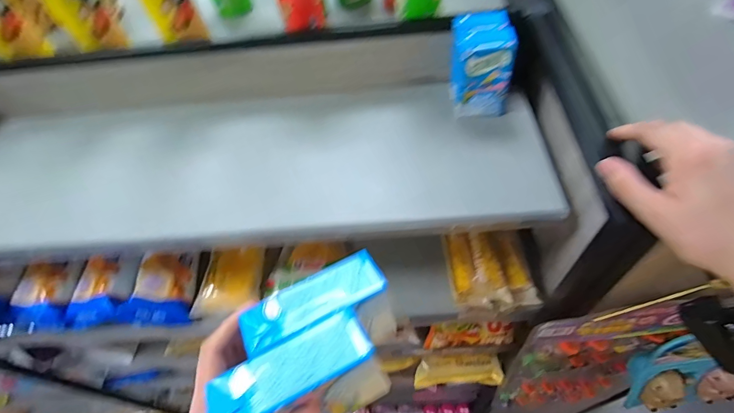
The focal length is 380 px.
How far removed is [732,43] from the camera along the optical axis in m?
0.51

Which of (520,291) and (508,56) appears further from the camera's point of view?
(520,291)

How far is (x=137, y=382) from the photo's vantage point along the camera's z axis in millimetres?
925

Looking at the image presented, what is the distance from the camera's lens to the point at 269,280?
0.61m

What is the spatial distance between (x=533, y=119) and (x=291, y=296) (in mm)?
424

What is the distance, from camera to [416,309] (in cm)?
57.0

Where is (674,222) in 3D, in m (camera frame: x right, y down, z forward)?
(0.235, 0.012, 0.282)

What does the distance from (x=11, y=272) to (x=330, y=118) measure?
21.87 inches

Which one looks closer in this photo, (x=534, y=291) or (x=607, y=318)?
(x=607, y=318)

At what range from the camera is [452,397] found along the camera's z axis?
1.18m

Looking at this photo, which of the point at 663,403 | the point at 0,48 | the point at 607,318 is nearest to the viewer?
the point at 607,318

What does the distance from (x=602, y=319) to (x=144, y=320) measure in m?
0.62

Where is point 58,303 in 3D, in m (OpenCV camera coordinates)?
(-0.474, 0.149, 0.600)

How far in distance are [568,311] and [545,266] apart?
4.89 inches

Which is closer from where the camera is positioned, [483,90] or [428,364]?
[483,90]

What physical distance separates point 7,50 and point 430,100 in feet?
2.16

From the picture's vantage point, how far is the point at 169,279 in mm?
584

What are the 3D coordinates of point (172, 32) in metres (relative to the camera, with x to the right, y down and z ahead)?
(-0.278, -0.250, 0.567)

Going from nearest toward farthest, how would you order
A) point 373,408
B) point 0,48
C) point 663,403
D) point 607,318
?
point 607,318
point 663,403
point 0,48
point 373,408

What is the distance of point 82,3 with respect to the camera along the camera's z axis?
1.819 feet

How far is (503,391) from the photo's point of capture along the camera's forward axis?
30.01 inches

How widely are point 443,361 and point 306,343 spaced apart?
578 mm

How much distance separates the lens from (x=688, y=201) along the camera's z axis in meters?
0.28
